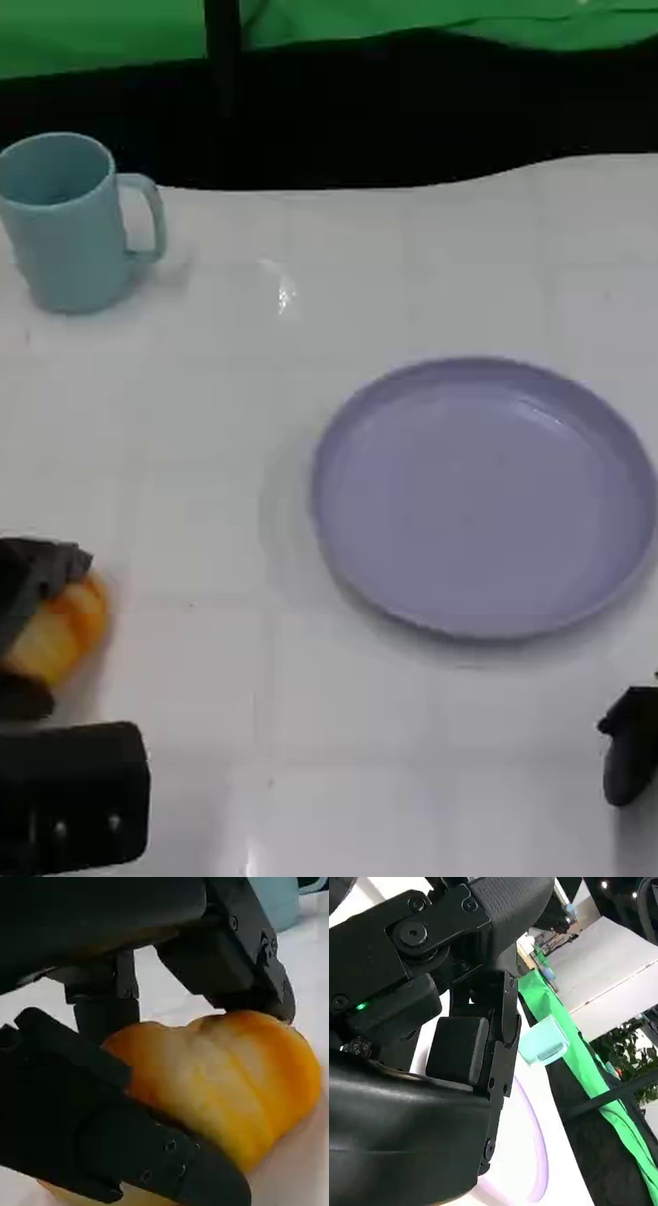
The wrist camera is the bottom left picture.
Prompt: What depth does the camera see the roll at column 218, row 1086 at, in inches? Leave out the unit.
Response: 5.0

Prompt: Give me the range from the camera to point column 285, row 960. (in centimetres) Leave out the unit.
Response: 30.5

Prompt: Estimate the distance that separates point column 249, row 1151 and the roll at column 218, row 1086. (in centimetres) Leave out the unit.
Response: 2.1

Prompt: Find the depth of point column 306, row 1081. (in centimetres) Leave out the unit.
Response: 14.2

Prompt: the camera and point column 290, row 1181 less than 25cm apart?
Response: Yes.

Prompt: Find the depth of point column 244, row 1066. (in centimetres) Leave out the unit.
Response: 13.2

